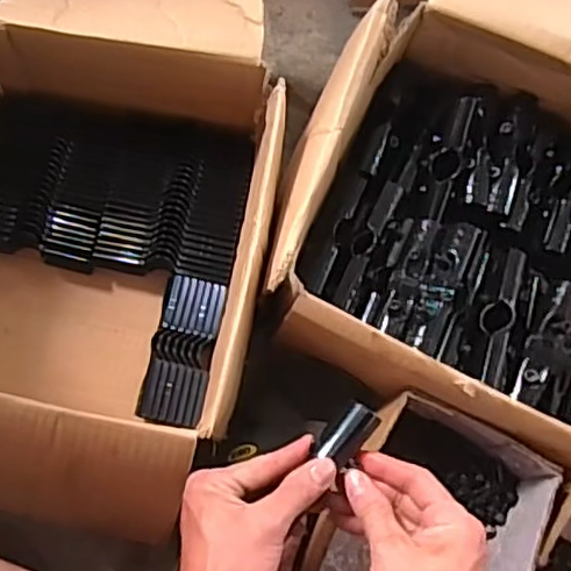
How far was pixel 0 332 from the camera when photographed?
630 millimetres

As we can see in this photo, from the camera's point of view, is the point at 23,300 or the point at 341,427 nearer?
the point at 341,427

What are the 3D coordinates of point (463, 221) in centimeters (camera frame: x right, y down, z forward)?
(15.8, -6.1, 66.0)

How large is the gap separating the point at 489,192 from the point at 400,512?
0.320 meters

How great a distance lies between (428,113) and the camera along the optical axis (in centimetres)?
69.6

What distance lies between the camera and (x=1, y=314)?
63.7 cm

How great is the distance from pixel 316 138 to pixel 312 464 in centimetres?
27.4

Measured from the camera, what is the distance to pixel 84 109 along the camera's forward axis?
0.660 metres

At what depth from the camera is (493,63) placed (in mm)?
681

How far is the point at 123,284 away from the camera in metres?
0.660

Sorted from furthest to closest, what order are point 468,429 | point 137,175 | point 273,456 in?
point 137,175, point 468,429, point 273,456

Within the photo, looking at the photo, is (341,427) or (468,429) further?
(468,429)

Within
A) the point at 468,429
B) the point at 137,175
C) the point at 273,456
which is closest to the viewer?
the point at 273,456

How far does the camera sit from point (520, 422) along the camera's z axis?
553mm

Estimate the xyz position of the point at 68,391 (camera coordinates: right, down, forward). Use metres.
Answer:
(-0.200, 0.096, 0.621)

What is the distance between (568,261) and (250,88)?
1.052ft

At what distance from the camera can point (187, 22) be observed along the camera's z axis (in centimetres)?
61.8

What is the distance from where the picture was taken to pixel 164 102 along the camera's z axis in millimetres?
656

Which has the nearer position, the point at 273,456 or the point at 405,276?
the point at 273,456

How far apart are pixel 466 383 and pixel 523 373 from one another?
0.278 ft

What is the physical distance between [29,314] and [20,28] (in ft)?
0.876

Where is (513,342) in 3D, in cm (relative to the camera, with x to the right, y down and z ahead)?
(18.5, 4.5, 61.5)

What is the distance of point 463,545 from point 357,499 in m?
0.074
